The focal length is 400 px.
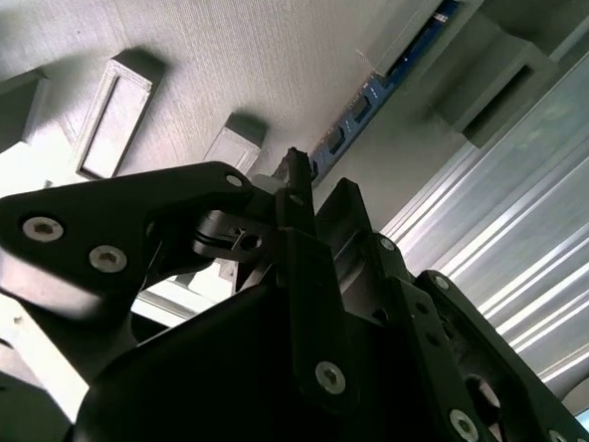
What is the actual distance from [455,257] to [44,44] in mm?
211

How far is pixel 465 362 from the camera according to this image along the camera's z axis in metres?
0.105

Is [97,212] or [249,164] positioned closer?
[97,212]

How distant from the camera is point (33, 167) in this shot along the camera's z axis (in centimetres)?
17.9

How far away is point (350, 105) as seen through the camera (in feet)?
0.503

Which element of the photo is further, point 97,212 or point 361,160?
point 361,160

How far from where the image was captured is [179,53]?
0.486 ft

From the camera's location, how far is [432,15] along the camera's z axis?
12.1cm

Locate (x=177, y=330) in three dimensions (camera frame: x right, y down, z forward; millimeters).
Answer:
(-21, 20, 72)

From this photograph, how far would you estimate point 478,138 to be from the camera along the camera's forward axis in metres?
0.142

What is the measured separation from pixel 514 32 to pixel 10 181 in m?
0.230

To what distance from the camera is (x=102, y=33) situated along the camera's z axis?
14.4 centimetres

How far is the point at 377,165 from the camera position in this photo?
175mm

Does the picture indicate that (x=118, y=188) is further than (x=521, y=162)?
No

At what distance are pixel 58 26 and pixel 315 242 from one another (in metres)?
0.129

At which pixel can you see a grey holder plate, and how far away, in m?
(220, 36), 0.145 m

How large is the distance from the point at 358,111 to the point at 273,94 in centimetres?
3.7

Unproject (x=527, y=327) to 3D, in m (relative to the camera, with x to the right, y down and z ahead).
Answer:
(0.141, 0.064, 0.240)
